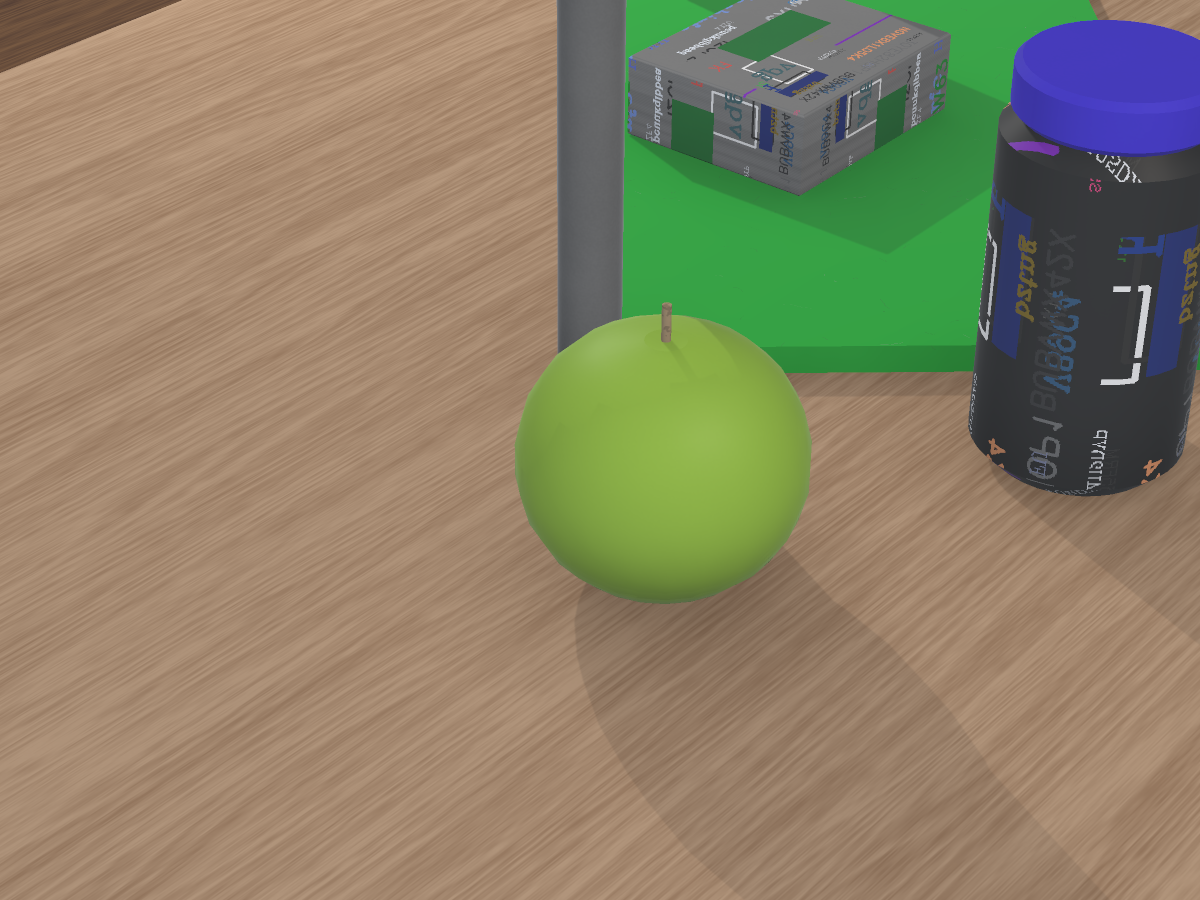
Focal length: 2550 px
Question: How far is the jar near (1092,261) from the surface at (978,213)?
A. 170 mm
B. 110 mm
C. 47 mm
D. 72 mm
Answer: A. 170 mm

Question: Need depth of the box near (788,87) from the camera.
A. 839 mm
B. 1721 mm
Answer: A. 839 mm

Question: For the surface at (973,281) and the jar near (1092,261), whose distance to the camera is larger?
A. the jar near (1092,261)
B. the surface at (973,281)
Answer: B. the surface at (973,281)

